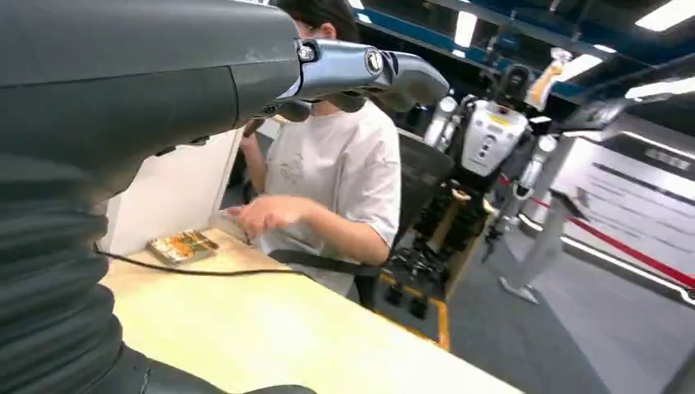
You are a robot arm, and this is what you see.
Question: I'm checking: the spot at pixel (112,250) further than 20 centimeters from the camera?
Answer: yes

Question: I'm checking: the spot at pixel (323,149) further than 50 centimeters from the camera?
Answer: yes

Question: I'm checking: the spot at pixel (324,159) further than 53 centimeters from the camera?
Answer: yes

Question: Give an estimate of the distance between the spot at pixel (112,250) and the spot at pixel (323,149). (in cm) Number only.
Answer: 41.1

